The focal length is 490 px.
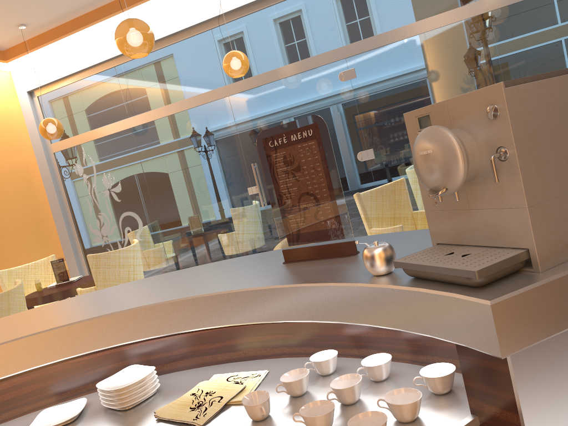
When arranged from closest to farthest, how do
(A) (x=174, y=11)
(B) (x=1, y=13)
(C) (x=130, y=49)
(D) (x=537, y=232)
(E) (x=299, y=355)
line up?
(D) (x=537, y=232), (E) (x=299, y=355), (C) (x=130, y=49), (B) (x=1, y=13), (A) (x=174, y=11)

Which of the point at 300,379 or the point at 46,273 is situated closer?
the point at 300,379

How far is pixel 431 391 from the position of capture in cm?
111

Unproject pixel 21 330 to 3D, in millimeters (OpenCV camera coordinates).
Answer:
(-809, 361, 1515)

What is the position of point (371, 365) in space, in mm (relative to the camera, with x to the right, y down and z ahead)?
(223, 389, 1255)

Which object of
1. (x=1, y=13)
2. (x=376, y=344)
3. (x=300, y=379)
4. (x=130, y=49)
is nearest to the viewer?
(x=300, y=379)

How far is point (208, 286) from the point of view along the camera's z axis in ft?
4.82

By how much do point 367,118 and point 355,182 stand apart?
0.80 m

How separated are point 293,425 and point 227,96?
5.89 metres

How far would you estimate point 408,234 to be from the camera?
1497mm

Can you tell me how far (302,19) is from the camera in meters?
6.06

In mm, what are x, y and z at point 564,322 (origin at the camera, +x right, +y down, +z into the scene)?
(478, 187, 838)

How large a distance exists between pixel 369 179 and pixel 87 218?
4.50m

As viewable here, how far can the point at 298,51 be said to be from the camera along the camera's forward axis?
20.2 ft

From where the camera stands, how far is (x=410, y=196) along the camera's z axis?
19.6 ft

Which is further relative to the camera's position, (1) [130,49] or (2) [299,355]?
(1) [130,49]

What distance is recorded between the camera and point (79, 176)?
7.66 meters

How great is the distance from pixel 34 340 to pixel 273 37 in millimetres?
5490

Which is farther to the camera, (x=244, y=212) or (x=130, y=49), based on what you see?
(x=244, y=212)

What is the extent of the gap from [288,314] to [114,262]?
4256mm

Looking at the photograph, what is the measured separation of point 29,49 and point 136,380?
6.91 meters

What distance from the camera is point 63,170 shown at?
25.4 feet

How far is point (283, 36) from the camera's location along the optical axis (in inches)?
243
